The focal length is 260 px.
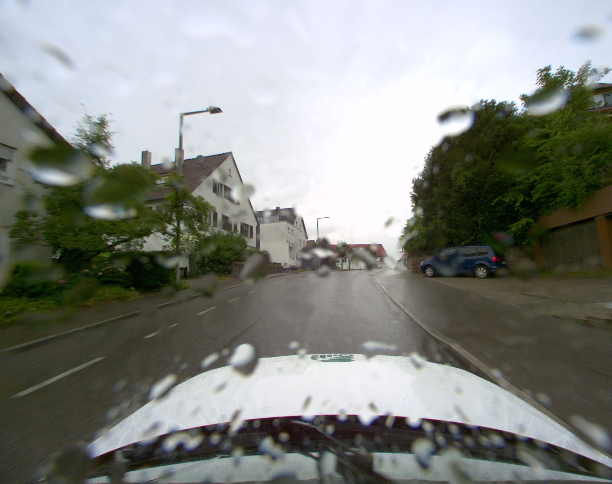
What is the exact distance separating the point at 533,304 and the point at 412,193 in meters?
13.5

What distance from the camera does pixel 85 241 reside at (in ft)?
27.5

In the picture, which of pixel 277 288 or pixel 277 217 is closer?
pixel 277 288

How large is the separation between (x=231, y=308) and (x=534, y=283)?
10.4 metres

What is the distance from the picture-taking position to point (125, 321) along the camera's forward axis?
20.9ft

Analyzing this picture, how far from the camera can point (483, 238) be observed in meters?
13.6

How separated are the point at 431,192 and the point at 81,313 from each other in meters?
17.5

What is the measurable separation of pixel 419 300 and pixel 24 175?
13.7 meters

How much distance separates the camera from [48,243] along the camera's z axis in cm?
1033

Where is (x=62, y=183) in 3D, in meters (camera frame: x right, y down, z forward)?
(-7.82, -1.85, 9.40)

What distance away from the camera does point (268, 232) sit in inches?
1482

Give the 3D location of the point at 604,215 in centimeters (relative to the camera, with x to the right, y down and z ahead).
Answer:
(1074, -96, 866)

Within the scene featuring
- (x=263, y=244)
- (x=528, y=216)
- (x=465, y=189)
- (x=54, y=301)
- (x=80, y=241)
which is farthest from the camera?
(x=263, y=244)

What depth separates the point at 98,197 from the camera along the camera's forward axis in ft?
27.9

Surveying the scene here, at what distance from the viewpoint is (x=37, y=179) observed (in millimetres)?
8665

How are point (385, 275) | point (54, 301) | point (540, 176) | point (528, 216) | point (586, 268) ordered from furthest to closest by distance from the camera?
point (385, 275)
point (528, 216)
point (540, 176)
point (586, 268)
point (54, 301)

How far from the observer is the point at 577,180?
9.22 m

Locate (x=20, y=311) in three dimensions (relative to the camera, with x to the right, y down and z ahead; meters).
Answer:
(-6.30, 1.55, 6.40)

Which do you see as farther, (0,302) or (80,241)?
(80,241)

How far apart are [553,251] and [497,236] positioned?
2399 millimetres

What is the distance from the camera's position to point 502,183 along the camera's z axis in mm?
12228

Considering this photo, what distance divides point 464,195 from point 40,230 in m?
18.3

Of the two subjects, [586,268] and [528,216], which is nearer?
[586,268]
